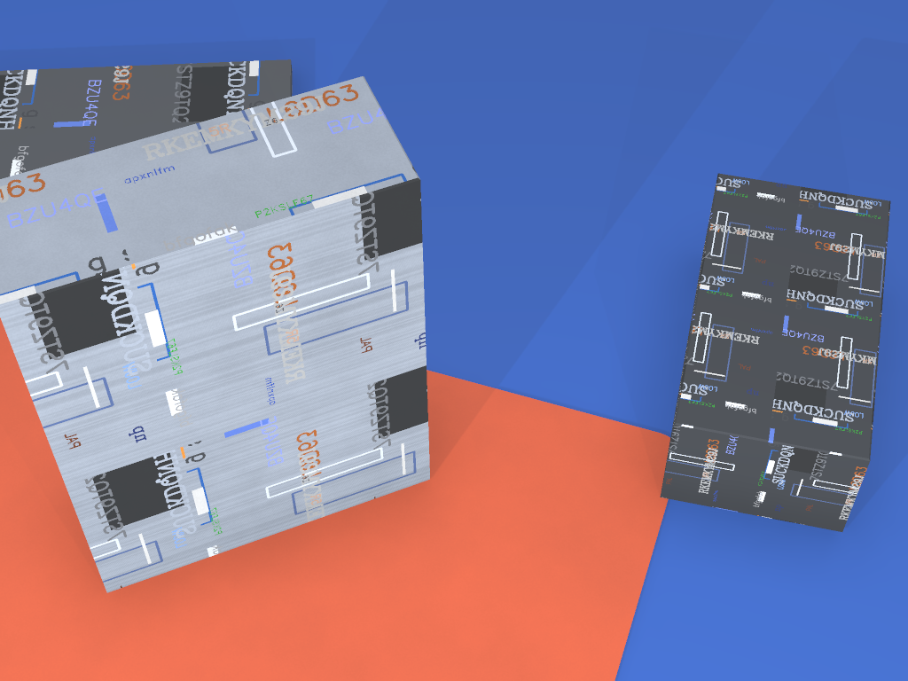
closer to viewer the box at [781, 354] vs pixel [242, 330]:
Pixel [242, 330].
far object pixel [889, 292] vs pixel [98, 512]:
Pixel [889, 292].
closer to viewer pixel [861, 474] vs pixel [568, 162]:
Pixel [861, 474].
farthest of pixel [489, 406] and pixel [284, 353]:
Pixel [489, 406].
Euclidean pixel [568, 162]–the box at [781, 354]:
22.2 cm.
